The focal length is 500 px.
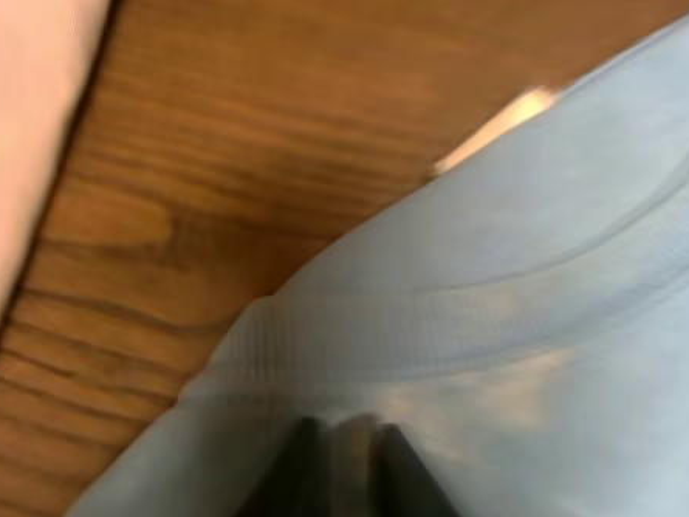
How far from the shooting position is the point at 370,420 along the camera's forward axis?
0.10 metres

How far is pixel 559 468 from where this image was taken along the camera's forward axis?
0.342 feet

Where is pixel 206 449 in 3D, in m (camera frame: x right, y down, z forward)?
(-0.029, 0.041, 0.107)

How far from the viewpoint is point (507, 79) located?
0.374ft

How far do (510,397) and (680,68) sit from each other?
0.270 ft

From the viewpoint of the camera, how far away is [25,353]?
112 millimetres

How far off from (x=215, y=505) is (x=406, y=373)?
4.9cm

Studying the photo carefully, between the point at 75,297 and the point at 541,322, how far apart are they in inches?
4.03

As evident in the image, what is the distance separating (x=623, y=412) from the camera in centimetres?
10.5

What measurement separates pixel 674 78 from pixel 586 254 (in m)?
0.04

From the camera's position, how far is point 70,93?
0.11m

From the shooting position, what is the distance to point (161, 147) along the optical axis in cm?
11.6

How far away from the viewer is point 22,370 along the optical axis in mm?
111

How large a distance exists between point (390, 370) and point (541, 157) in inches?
2.24

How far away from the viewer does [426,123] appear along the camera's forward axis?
11.4cm

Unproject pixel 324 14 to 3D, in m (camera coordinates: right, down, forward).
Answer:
(-0.005, -0.057, 0.117)

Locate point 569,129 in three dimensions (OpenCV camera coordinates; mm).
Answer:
(50, -29, 110)
